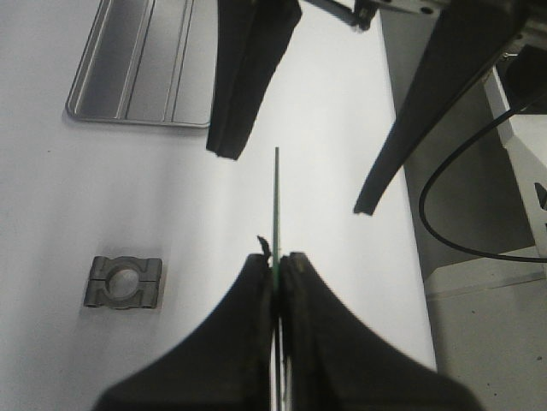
1. Please verify whether the lens is less than 2 inches from the surface at [397, 129].
no
2. Tell me how far into the scene the surface at [157, 28] sits, measured from the camera. Report lengths in inches.
18.5
3. The surface at [232, 93] and the surface at [121, 27]: which of them is farther from the lens?
surface at [121, 27]
4. how far between the surface at [397, 129] and the surface at [331, 121]
Report lengths in inches.
11.9
5. i need the depth for the surface at [79, 92]
Report lengths in inches.
16.5
6. What's the distance from my viewpoint to the surface at [331, 121] in inches?
16.9
